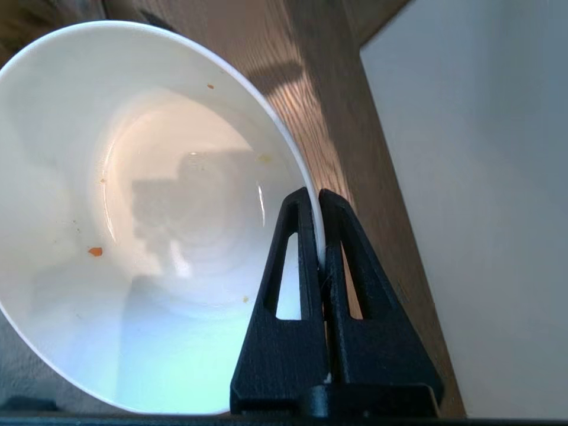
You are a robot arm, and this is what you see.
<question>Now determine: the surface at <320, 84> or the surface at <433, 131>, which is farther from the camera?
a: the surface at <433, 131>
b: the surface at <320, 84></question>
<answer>b: the surface at <320, 84></answer>
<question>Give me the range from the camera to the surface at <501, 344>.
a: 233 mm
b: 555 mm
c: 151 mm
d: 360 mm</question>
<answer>d: 360 mm</answer>
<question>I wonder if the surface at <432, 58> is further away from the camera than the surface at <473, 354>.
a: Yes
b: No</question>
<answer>b: No</answer>
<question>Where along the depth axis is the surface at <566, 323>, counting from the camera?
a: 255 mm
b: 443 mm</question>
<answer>a: 255 mm</answer>
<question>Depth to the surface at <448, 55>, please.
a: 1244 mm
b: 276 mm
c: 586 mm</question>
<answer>b: 276 mm</answer>
